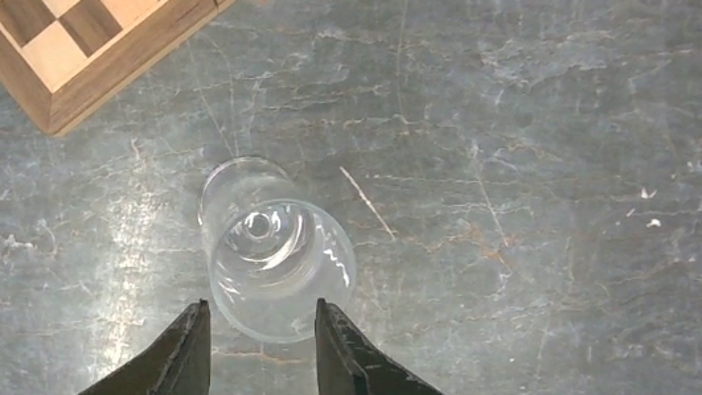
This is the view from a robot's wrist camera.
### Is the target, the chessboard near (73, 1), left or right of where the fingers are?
left

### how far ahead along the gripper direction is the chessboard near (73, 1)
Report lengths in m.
approximately 0.273 m

